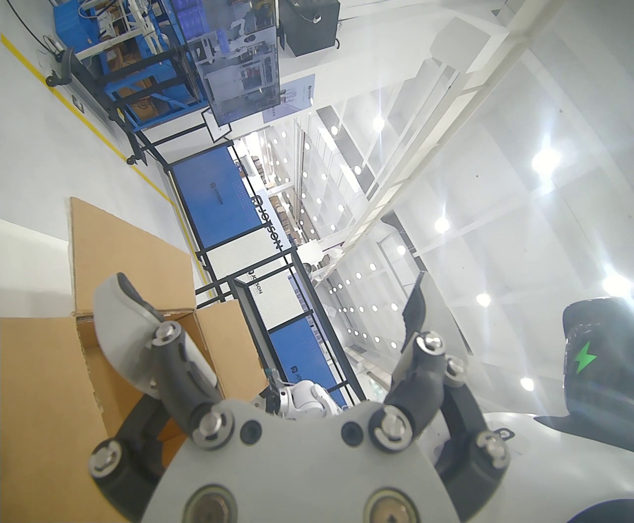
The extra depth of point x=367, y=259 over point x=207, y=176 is 12.2 ft.
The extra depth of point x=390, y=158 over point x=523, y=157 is 4.6 ft.
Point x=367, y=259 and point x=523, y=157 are 13.8 ft apart.
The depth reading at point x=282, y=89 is 10.1 ft.
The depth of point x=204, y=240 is 10.6 ft.
